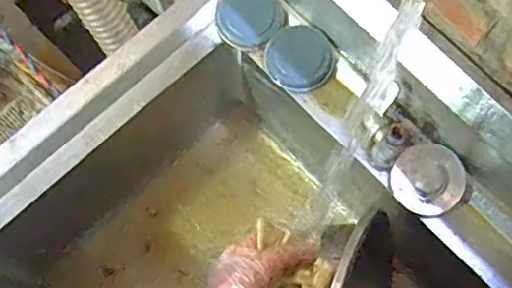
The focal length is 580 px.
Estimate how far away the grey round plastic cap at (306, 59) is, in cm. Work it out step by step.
Edge pixels: (264, 58), (339, 58)
Actual span ≈ 9.2 cm
Span in the image = 339 - 264 = 75 px
Depth = focal length · actual span / span in the image = 580 · 9.2 / 75 = 71.1 cm
